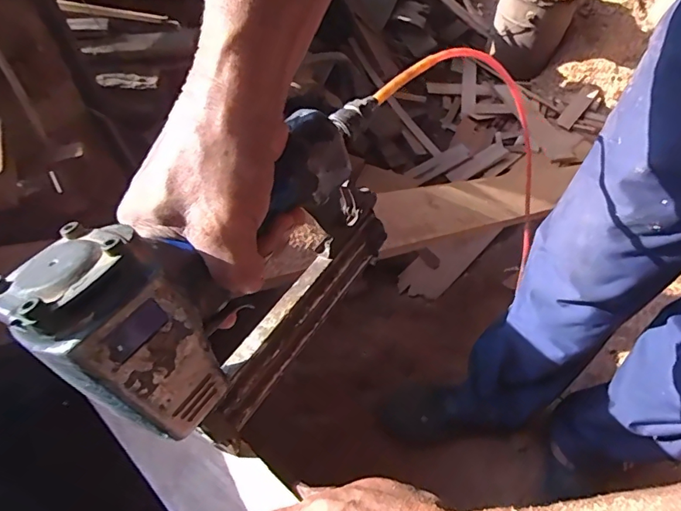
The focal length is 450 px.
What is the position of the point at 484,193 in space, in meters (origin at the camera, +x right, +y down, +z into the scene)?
(0.320, -0.138, 0.979)

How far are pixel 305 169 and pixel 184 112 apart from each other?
0.254ft

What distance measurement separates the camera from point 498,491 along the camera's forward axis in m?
0.795

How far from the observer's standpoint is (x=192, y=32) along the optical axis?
2.961 feet

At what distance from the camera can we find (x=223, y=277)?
234mm

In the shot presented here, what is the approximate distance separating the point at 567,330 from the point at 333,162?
497mm

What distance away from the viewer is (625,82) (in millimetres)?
1798

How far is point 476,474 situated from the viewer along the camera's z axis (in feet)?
2.679

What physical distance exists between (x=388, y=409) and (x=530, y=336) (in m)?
0.338

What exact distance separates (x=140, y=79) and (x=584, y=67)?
1793 millimetres

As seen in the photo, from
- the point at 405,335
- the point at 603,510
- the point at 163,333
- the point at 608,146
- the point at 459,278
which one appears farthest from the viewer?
the point at 459,278

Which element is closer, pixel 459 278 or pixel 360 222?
pixel 360 222

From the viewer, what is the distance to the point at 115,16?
84.9cm

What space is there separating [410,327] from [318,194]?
755 mm

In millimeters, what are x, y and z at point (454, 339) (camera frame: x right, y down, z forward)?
(258, 190, 1003)

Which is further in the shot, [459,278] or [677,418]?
[459,278]

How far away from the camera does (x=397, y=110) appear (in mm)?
1578

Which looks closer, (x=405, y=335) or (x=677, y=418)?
(x=677, y=418)

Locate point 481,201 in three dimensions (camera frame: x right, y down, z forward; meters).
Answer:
(0.305, -0.116, 0.958)

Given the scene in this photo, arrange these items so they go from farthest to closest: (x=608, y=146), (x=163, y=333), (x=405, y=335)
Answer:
(x=405, y=335)
(x=608, y=146)
(x=163, y=333)

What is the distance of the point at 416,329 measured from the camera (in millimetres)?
1001

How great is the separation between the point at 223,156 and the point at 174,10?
83.0cm

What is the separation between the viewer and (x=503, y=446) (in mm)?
826
